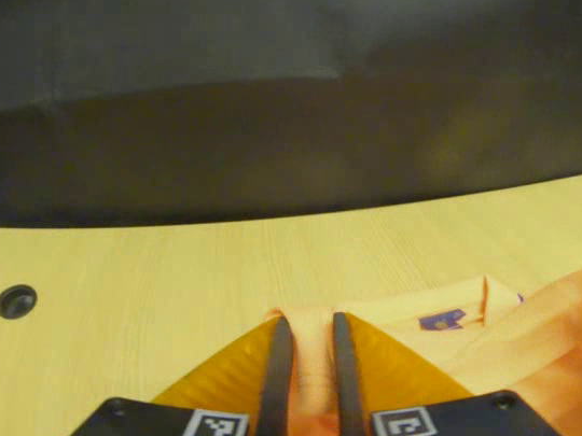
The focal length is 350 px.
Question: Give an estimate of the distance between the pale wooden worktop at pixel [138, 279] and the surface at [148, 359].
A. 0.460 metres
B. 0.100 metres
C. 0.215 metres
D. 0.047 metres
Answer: B. 0.100 metres

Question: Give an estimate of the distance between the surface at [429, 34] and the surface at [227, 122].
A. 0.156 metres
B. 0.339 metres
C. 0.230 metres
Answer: C. 0.230 metres

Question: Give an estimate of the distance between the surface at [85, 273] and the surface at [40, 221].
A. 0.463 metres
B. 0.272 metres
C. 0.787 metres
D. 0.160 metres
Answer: D. 0.160 metres

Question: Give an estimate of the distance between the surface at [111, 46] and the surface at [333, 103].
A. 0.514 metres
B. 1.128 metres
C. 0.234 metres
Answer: C. 0.234 metres

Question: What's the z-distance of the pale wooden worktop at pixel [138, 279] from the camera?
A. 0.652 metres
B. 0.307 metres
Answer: B. 0.307 metres

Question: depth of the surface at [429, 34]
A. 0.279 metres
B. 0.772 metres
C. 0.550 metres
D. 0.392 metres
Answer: A. 0.279 metres

